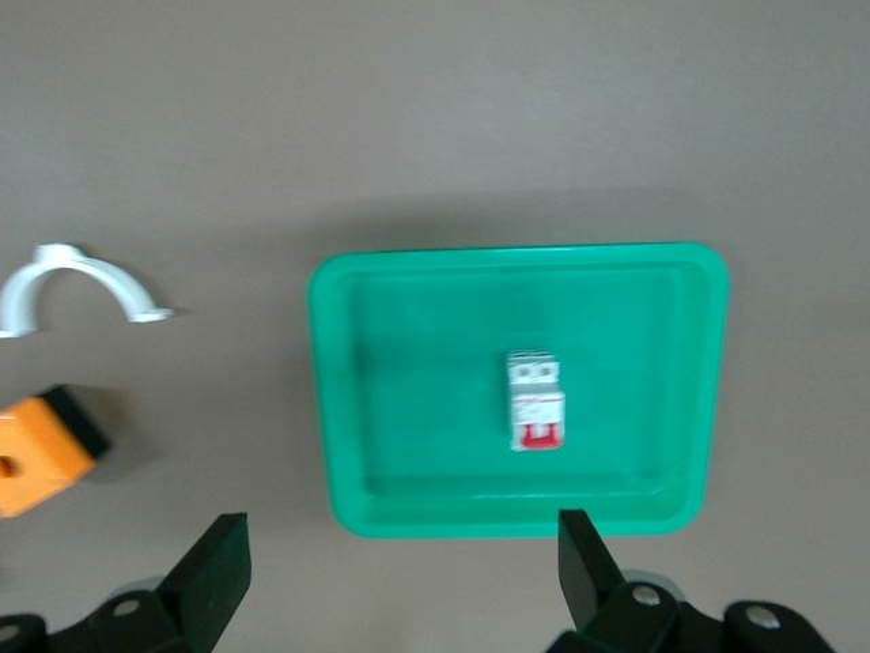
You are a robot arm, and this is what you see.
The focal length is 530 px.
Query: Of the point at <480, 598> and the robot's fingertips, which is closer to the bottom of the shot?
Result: the point at <480, 598>
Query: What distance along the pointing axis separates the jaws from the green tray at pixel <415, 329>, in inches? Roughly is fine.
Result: 12
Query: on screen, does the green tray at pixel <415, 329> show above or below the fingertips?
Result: above
